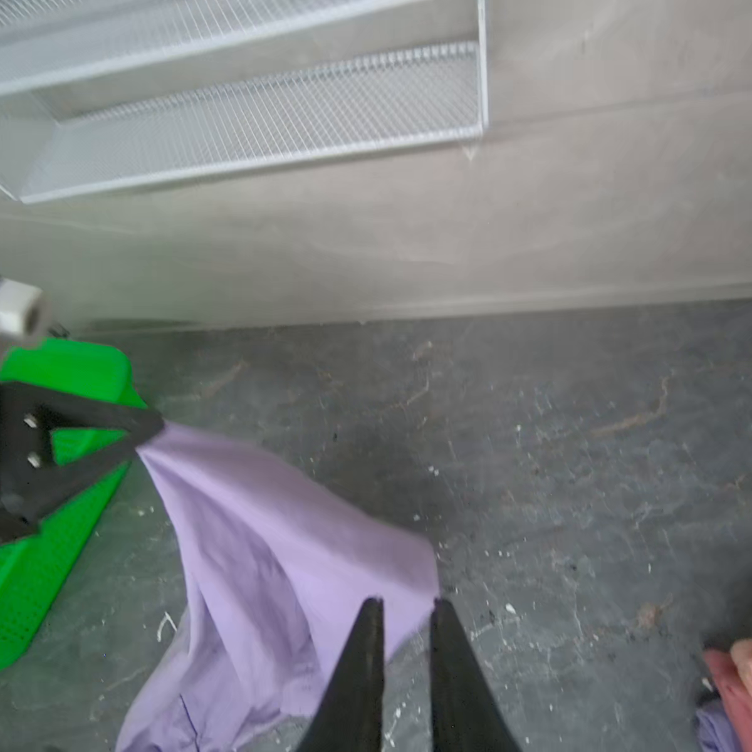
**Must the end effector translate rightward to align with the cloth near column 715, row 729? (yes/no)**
yes

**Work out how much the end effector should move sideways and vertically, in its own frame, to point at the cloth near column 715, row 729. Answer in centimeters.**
23.7 to the right and 28.0 down

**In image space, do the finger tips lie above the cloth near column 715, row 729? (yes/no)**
yes

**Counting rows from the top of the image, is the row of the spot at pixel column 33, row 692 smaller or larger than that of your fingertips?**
larger

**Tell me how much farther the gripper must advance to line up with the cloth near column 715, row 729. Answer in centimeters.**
10.8

